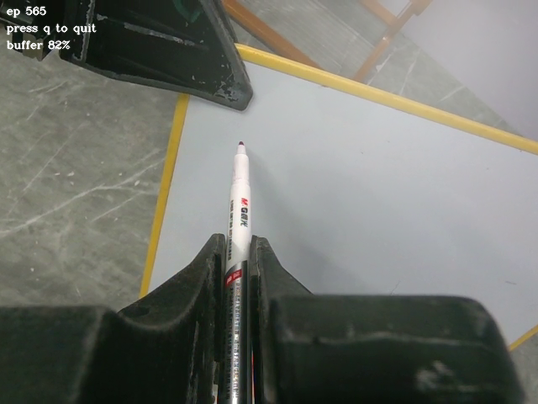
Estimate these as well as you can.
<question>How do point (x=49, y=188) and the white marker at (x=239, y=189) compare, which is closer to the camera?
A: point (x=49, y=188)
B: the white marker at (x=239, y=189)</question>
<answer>B</answer>
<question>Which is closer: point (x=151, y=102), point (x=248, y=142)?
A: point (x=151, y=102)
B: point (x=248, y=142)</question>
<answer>B</answer>
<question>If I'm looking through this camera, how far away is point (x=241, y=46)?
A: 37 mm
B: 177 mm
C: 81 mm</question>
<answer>B</answer>
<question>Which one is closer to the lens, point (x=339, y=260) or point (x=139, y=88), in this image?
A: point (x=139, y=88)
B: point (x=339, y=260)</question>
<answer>B</answer>
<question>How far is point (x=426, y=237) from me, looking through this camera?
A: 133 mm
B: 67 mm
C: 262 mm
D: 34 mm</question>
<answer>C</answer>
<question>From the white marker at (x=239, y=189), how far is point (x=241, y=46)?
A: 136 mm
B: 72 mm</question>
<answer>B</answer>
